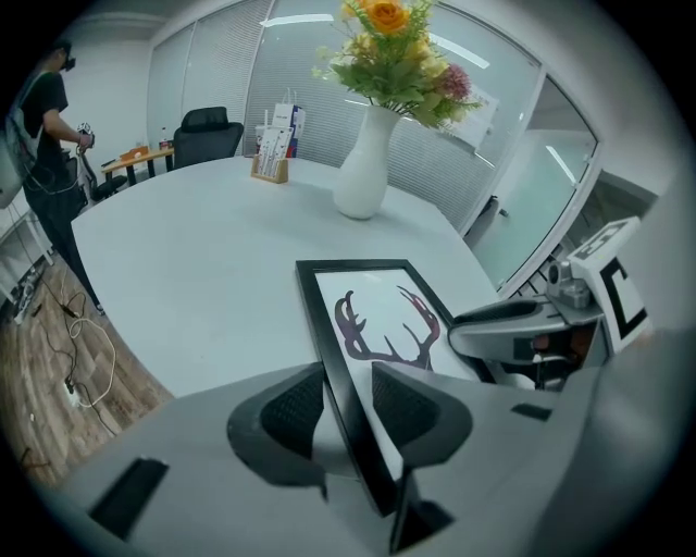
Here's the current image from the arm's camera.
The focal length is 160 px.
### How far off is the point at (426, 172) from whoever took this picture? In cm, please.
roughly 104.6 centimeters

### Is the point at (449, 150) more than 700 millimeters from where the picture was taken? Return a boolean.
true

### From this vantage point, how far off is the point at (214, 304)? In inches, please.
roughly 4.5 inches

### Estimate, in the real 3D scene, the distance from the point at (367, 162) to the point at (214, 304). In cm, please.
roughly 29.0 centimeters

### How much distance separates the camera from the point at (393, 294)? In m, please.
roughly 0.172 meters

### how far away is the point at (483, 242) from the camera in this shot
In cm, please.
roughly 186.4 centimeters

